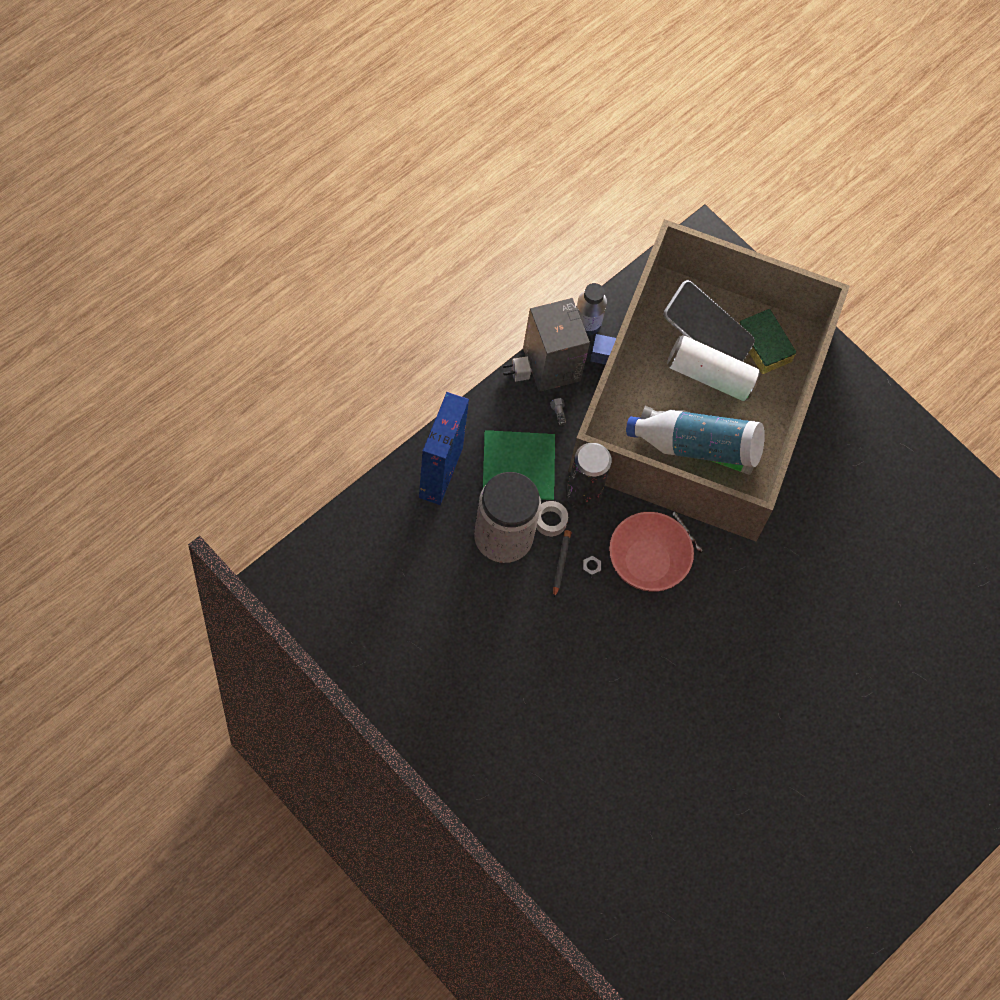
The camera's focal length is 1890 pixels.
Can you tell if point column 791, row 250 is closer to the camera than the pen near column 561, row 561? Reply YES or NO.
NO
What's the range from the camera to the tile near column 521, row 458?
284 cm
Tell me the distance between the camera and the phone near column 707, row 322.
287 cm
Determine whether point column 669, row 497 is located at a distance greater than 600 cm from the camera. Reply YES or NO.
NO
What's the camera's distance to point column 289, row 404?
371 cm
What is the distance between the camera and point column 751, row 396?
291 cm
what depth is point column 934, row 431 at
291 cm
